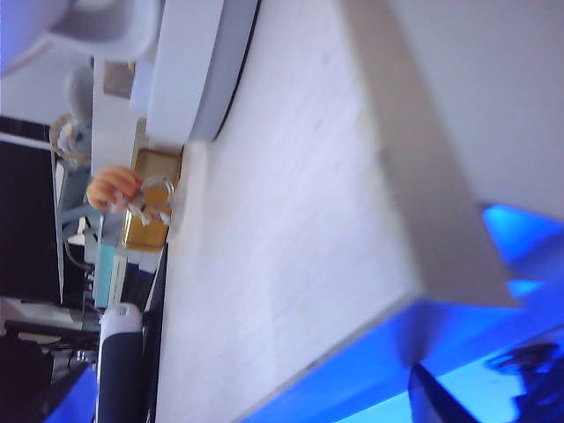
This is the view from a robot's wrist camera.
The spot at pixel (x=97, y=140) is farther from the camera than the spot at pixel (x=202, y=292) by 0.321 m.
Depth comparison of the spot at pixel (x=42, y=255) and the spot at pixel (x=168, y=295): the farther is the spot at pixel (x=42, y=255).
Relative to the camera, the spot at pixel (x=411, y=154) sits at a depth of 0.086 m.
